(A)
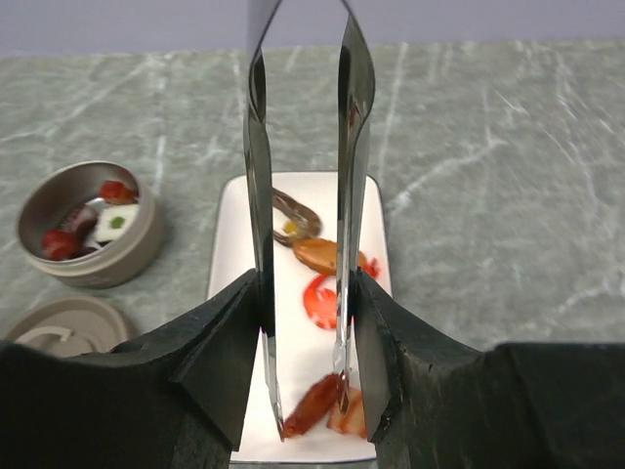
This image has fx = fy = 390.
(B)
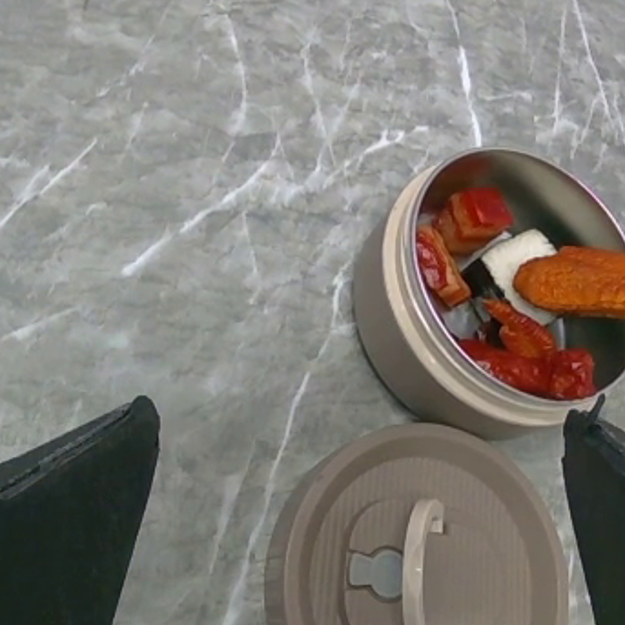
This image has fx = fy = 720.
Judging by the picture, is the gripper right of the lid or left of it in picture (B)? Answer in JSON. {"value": "left"}
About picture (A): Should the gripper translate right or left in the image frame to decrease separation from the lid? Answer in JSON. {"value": "left"}
